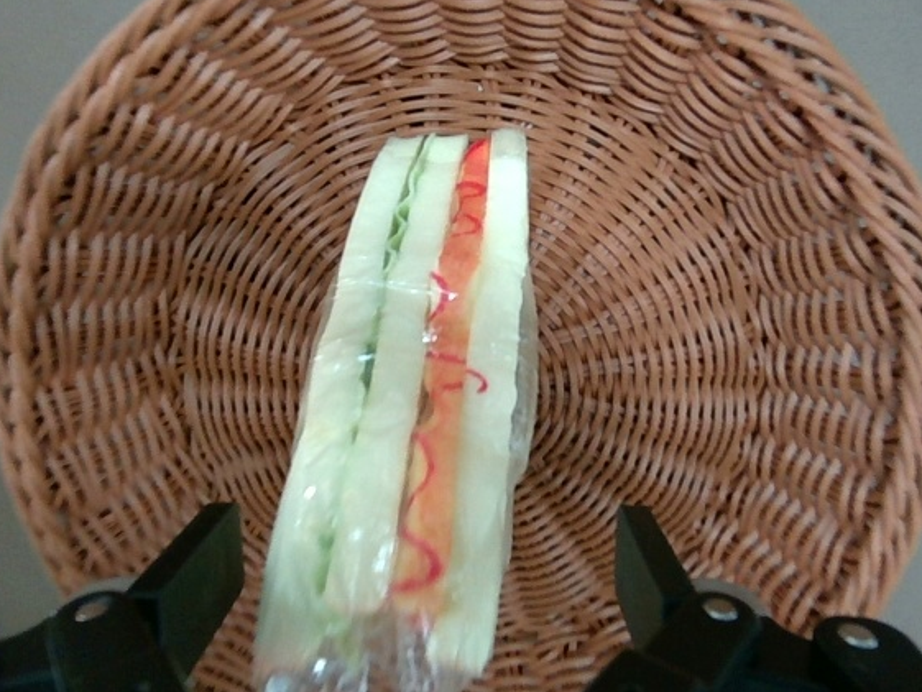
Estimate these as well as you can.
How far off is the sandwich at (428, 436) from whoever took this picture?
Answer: 14.4 centimeters.
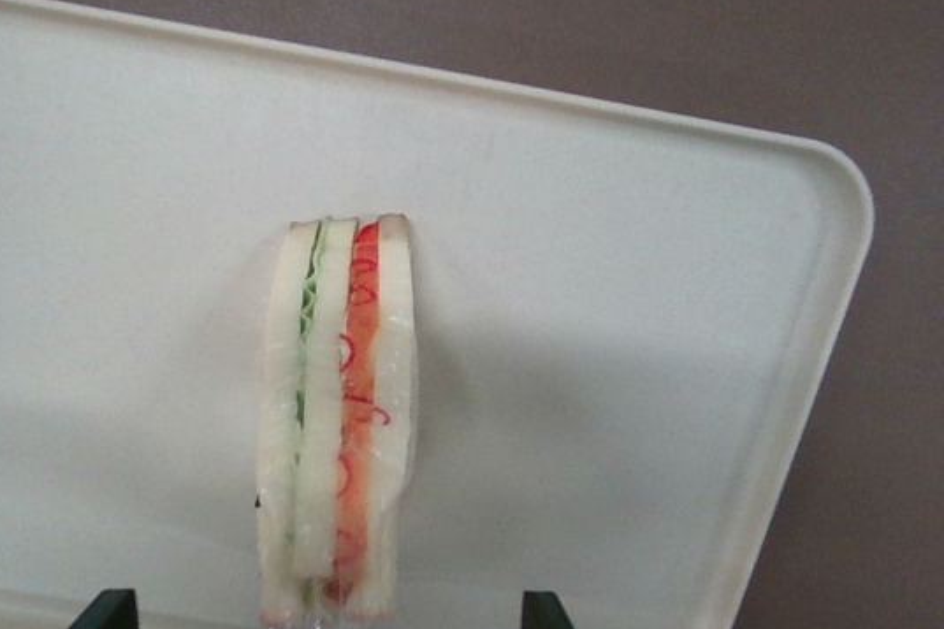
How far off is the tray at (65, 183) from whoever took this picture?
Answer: 26.4 centimeters.
